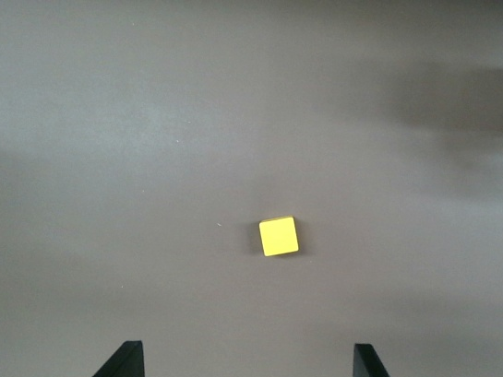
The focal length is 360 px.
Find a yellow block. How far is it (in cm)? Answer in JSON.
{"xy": [278, 230], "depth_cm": 51.1}
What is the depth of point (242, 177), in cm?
55.4
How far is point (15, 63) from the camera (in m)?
0.552
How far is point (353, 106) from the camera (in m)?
0.539
